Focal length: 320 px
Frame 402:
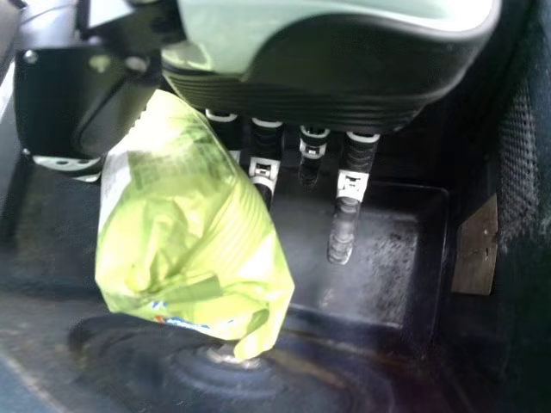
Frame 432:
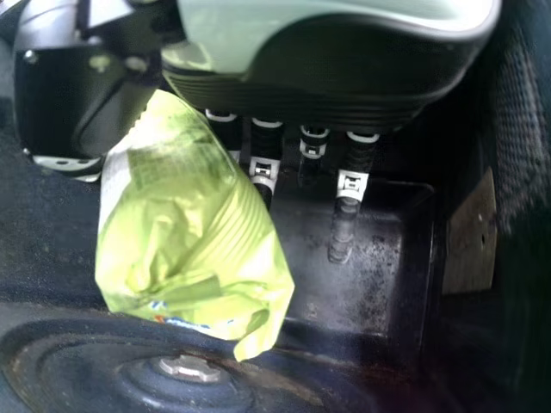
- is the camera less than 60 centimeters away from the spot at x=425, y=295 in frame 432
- yes
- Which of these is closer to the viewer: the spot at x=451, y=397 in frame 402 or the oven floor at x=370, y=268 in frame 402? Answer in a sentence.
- I'd say the spot at x=451, y=397 in frame 402.
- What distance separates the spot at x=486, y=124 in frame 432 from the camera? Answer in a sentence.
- It's roughly 13.8 centimeters from the lens.
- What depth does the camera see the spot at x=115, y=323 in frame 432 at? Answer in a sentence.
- It's about 24.3 centimeters away.
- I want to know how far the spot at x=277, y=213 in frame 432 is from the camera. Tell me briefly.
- Roughly 38.3 centimeters.
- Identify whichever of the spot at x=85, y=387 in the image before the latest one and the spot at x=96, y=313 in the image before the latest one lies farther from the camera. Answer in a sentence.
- The spot at x=96, y=313 in the image before the latest one lies farther out.
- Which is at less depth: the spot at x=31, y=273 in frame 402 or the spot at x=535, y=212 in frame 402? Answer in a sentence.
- That would be the spot at x=535, y=212 in frame 402.
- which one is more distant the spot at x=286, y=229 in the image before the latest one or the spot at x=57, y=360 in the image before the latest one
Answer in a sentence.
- The farther one is the spot at x=286, y=229 in the image before the latest one.
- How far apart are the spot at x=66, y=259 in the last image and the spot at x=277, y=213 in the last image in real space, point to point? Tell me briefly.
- Roughly 24.3 centimeters.
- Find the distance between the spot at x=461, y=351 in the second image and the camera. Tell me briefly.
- Close to 13.7 centimeters.
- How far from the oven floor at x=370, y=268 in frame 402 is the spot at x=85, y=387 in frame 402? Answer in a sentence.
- It comes to 31.6 centimeters.
